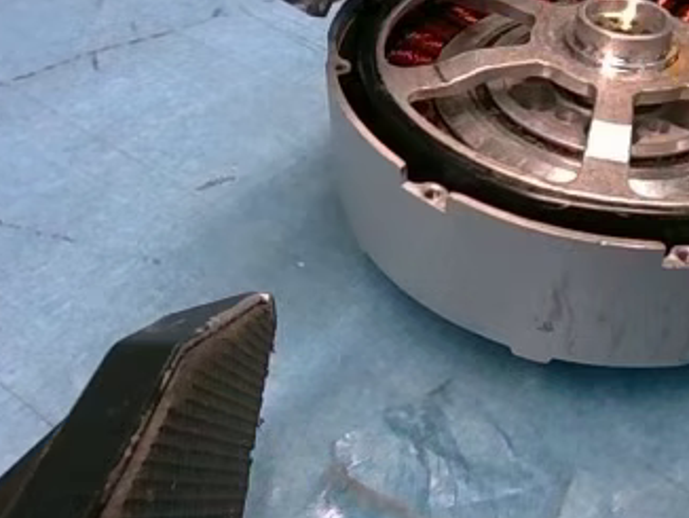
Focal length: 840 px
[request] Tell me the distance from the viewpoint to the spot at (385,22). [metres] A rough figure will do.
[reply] about 0.14 m
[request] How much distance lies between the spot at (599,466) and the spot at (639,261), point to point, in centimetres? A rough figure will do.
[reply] about 3 cm
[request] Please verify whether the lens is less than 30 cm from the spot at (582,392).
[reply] yes
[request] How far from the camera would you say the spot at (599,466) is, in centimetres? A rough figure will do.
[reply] about 11 cm
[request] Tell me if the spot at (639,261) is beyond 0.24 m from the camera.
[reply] no
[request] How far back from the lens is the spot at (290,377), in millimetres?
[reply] about 125 mm
